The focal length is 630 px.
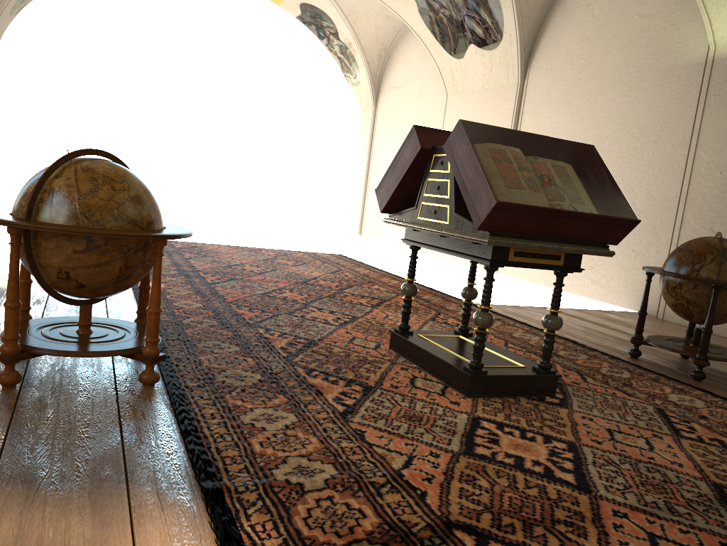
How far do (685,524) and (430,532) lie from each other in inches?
51.1

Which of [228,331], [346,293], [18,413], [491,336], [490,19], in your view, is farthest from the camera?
[490,19]

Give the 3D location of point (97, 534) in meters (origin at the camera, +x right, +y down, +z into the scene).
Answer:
(-0.99, 0.93, 2.34)

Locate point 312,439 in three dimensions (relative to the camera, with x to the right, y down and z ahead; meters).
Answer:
(-0.28, 0.84, 3.43)

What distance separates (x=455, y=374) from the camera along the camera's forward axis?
4.68 m

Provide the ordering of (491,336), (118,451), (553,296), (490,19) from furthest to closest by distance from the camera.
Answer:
1. (490,19)
2. (491,336)
3. (553,296)
4. (118,451)

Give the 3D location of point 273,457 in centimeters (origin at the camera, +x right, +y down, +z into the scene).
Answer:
(-45, 85, 313)

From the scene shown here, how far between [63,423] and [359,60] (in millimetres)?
18753

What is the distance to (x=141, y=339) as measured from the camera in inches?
165

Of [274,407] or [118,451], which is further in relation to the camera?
[274,407]

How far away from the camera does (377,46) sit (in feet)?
64.8

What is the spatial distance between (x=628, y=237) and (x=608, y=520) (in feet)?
29.3

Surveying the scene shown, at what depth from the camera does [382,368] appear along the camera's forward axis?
502 centimetres

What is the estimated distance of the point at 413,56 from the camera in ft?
61.3

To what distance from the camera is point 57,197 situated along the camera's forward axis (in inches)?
144

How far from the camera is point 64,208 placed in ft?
12.0

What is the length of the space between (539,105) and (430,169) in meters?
9.37

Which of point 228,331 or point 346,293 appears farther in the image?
point 346,293

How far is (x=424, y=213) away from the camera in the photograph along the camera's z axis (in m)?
5.01

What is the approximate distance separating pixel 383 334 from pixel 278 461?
10.7 ft

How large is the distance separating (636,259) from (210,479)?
9.63 m

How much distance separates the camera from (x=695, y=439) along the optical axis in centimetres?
424

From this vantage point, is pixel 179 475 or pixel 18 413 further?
pixel 18 413
